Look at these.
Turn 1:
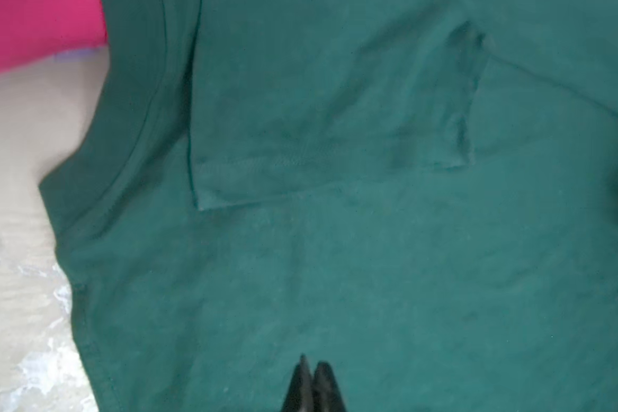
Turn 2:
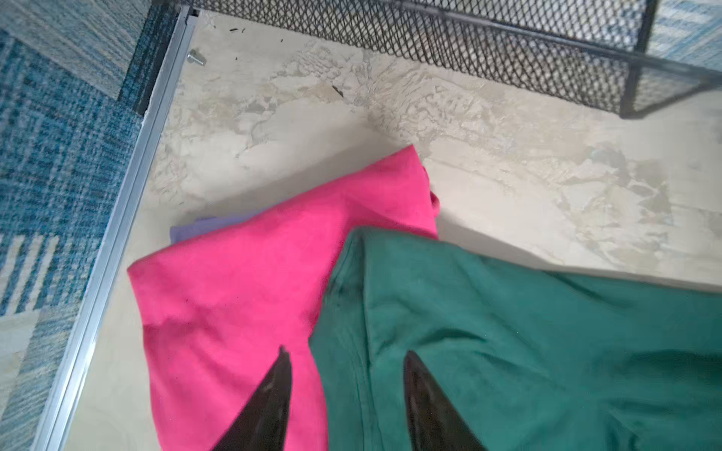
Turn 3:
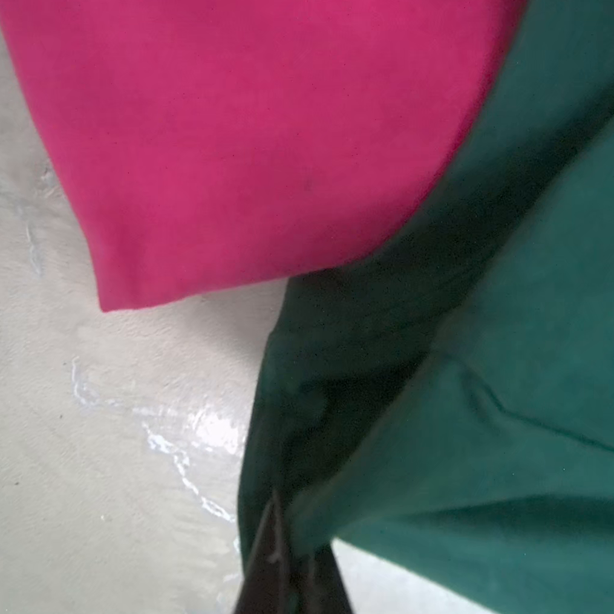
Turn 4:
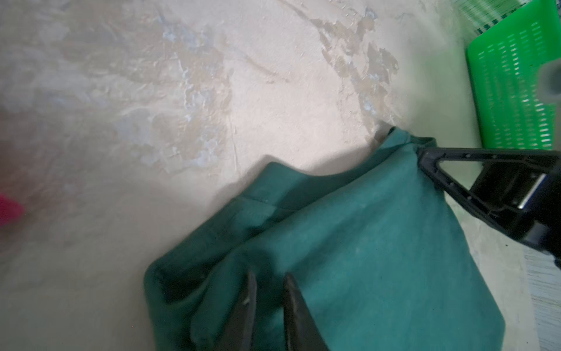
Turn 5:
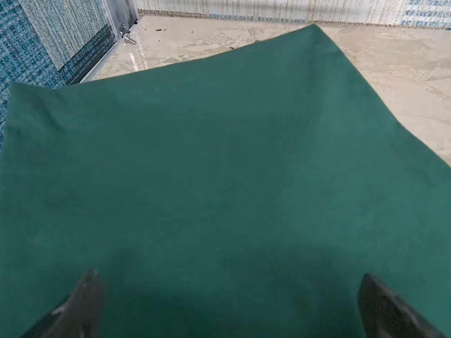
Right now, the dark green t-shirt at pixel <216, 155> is 8.2 centimetres from the gripper tips.
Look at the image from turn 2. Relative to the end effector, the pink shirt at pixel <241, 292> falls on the left.
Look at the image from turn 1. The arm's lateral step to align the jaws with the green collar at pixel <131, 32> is 7.9 centimetres left.
